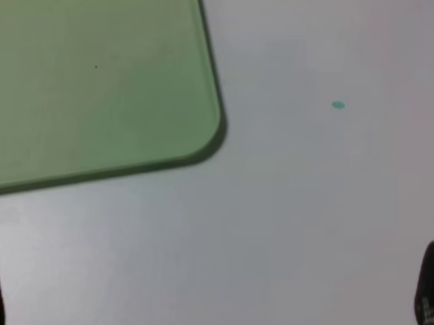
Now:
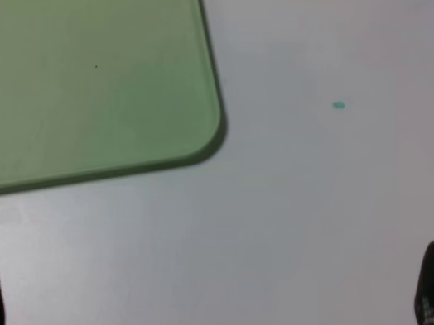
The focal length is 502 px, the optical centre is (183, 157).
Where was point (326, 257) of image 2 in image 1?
[326, 258]
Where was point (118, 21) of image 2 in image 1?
[118, 20]
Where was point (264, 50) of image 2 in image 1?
[264, 49]
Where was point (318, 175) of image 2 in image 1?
[318, 176]
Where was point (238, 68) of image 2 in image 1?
[239, 68]
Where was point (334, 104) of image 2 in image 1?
[333, 104]
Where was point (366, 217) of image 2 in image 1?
[366, 217]
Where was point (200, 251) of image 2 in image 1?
[199, 252]
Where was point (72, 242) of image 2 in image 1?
[71, 242]
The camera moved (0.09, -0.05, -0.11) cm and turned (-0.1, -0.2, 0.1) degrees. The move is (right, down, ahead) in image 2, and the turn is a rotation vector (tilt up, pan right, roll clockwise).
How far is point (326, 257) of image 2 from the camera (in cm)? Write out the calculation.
Same point in image 1: (326, 258)
Lens distortion: small
With the camera's turn undone = (326, 258) rotated by (0.1, 0.2, -0.1) degrees = (328, 257)
Disparity in x = 328 - 326 = 2 px, too small to triangulate
Depth by eye ~ 33.8 cm
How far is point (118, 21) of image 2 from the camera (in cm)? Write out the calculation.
Same point in image 1: (118, 20)
Lens distortion: small
With the camera's turn undone = (118, 20) rotated by (0.1, 0.2, -0.1) degrees = (120, 19)
Disparity in x = 120 - 118 = 2 px, too small to triangulate
Depth by eye ~ 39.6 cm
